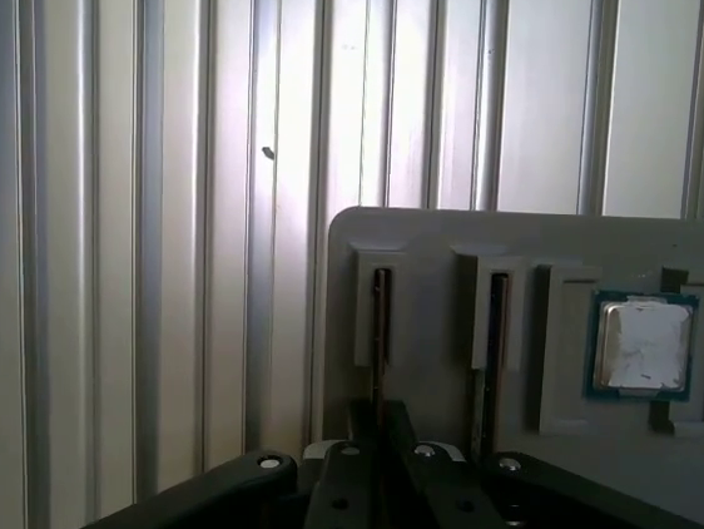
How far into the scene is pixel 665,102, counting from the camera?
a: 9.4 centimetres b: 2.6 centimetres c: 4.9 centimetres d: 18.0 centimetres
d

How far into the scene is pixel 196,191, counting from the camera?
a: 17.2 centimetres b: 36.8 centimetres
a

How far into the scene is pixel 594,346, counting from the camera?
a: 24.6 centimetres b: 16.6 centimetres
b

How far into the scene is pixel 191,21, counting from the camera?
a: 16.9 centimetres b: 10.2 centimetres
a

